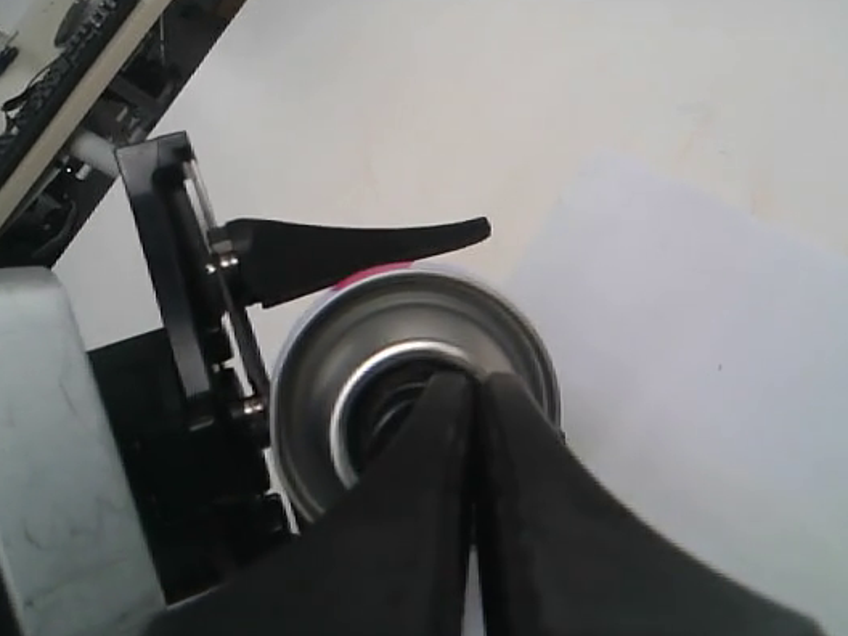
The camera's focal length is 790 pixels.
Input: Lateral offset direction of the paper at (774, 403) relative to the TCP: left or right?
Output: right
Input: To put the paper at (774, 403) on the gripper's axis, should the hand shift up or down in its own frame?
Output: down
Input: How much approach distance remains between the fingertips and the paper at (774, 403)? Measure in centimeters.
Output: 12.2
